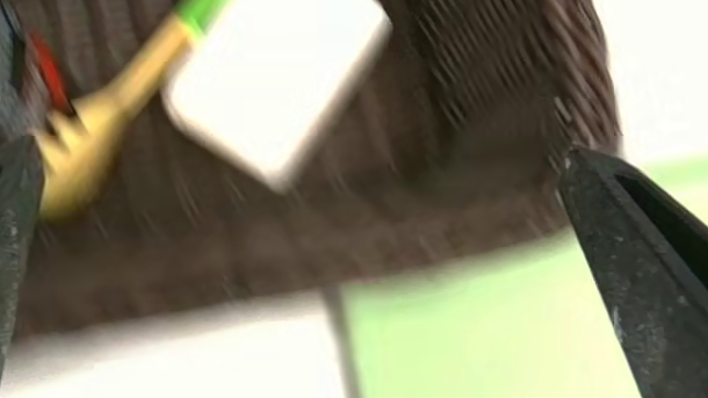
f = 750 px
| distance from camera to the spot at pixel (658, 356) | 10.4 cm |
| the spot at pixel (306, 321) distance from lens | 31.9 cm |
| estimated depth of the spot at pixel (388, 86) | 32.8 cm |
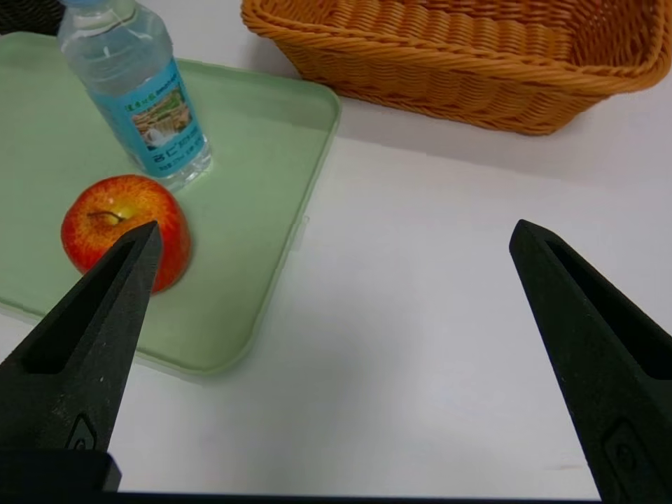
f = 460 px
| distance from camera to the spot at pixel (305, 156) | 37.6 cm |
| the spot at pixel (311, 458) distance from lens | 27.1 cm |
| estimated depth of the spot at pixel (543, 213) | 35.1 cm |
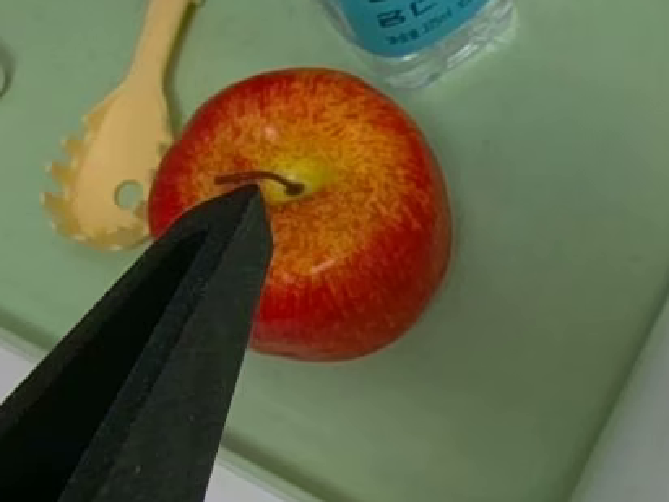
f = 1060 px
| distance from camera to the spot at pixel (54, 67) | 39.8 cm |
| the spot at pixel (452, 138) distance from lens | 34.4 cm |
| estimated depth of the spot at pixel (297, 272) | 26.9 cm |
